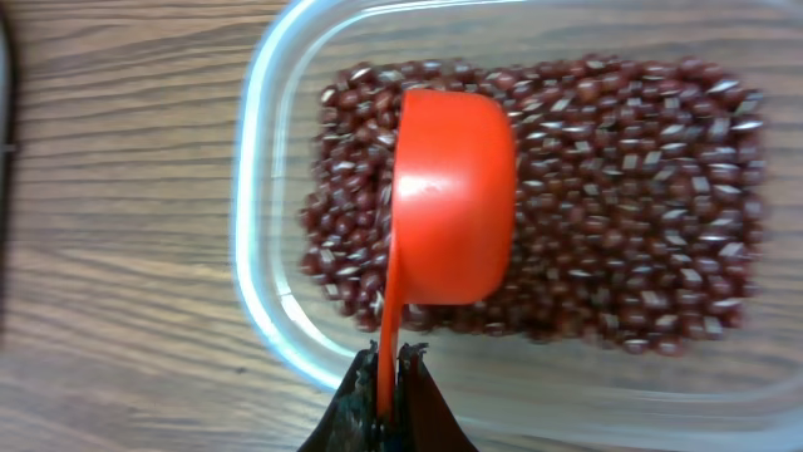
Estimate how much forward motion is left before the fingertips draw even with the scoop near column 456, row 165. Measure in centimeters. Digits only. 1.8
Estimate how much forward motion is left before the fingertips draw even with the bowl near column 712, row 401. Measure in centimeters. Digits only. 3.8
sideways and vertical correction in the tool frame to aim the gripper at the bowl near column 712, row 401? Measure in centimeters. right 11.6 and down 5.1
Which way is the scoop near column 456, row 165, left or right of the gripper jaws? right
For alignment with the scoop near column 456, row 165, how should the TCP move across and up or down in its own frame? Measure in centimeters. right 1.3 and up 4.5
